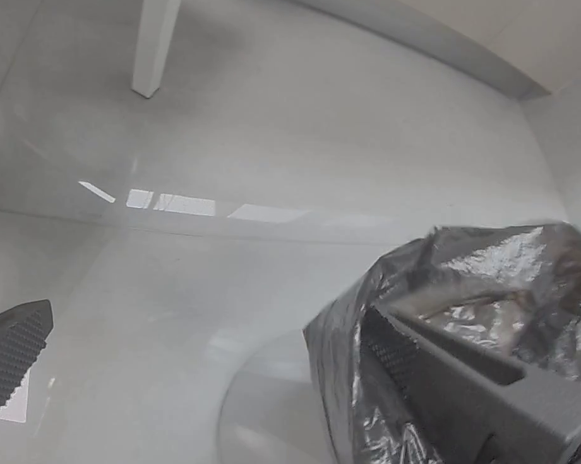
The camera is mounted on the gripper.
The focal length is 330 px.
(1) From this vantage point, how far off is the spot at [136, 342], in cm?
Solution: About 26.3 centimeters from the camera.
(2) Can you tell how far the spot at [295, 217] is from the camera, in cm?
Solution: About 38.1 centimeters from the camera.
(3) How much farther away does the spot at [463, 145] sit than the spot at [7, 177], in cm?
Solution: 41.4 centimeters.
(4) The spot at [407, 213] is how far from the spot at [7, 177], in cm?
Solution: Estimated: 49.9 centimeters.
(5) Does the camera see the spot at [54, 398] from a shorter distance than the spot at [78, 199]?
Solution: Yes
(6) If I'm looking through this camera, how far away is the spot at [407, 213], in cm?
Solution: Approximately 48.3 centimeters.
